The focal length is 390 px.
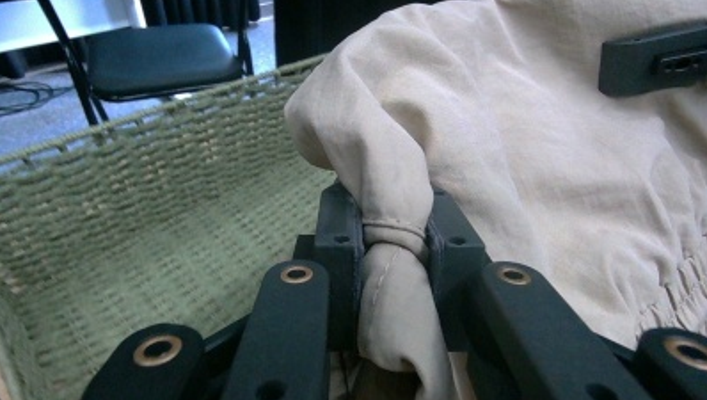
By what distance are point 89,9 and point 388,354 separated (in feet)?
6.490

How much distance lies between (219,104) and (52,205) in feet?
0.497

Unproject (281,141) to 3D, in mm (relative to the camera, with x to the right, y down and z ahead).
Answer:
(-80, -65, 428)

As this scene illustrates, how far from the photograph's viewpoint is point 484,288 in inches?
2.79

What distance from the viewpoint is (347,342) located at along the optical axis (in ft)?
0.266

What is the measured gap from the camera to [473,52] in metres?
0.163

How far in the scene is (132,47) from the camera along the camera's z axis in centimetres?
104.9

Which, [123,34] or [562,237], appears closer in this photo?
[562,237]

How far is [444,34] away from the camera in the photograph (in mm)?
156

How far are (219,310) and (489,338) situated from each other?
28.1cm

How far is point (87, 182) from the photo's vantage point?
292mm

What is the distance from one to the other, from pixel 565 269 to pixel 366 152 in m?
0.107

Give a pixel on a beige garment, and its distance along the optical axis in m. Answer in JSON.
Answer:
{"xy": [539, 159], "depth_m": 0.164}

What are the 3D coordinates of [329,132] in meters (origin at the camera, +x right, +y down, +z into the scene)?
(-0.006, -0.017, 0.097)

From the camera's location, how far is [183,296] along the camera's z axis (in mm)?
315

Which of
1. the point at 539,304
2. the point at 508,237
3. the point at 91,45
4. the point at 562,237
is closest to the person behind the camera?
the point at 539,304

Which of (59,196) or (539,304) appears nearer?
(539,304)

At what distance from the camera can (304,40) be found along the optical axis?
137.0 centimetres
